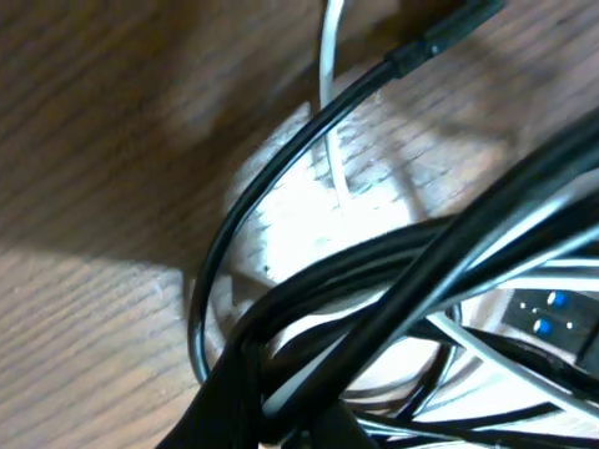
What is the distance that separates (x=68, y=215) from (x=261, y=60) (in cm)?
5.7

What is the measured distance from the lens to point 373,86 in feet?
0.31

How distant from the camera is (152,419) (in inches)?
5.20

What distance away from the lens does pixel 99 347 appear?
4.42 inches

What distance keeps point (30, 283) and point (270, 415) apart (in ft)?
0.23

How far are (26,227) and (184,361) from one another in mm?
60

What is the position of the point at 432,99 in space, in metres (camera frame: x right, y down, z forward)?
(0.033, -0.031, 0.102)

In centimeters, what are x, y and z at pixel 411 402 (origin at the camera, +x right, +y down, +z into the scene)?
(4.3, 6.9, 16.0)

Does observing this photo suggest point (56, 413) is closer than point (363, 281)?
No

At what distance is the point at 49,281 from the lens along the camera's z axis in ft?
0.32

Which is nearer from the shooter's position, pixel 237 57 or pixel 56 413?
pixel 237 57

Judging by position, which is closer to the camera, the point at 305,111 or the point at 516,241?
the point at 516,241

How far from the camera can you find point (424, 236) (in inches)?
3.12

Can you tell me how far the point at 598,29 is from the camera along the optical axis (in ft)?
0.34

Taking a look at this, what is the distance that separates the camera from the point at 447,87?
0.10m

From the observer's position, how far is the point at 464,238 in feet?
0.21

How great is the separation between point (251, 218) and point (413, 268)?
0.05m
